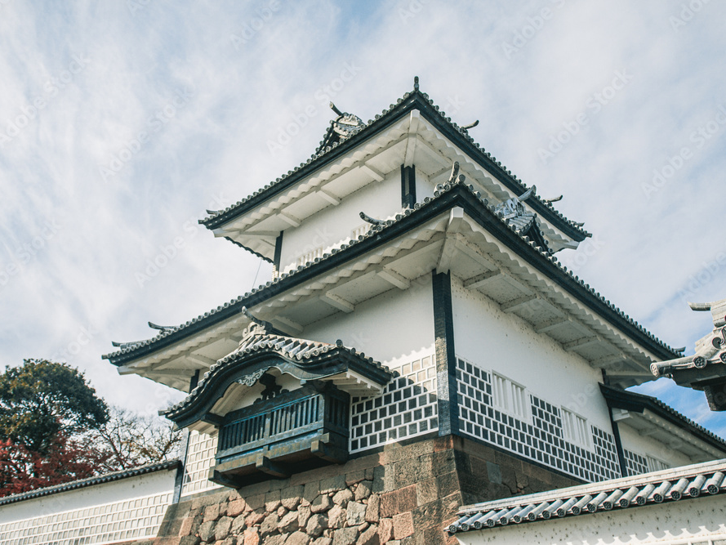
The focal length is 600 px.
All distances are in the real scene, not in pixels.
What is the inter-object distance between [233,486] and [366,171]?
648 cm

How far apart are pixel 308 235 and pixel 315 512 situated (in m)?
6.56

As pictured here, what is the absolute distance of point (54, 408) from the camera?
2664cm

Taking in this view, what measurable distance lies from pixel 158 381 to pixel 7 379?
1767 centimetres

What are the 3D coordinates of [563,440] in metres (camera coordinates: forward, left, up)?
(9.84, -3.31, -2.77)

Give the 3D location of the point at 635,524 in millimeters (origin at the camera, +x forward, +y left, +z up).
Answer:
(5850, -2667, -2466)

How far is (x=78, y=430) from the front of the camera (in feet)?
89.6

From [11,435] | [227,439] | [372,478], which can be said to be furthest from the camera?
[11,435]

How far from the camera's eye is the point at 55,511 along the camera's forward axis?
1232 centimetres

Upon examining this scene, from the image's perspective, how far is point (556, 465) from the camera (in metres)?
9.33

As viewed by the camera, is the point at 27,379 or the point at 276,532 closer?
the point at 276,532

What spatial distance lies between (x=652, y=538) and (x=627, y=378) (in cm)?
744

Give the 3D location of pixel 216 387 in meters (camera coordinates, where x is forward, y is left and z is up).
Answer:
(9.43, 2.32, -1.82)

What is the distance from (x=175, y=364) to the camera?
11902 mm

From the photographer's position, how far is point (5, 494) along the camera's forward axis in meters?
21.4

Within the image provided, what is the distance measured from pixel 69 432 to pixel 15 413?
8.38 ft

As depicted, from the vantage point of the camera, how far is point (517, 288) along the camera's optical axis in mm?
9688

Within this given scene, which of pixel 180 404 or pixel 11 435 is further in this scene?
pixel 11 435

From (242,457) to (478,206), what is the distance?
5116 mm

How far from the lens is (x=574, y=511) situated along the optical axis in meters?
6.04

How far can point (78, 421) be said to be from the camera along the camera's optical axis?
27.6m

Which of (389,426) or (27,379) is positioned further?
(27,379)

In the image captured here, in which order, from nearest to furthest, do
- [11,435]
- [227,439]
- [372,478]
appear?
[372,478]
[227,439]
[11,435]
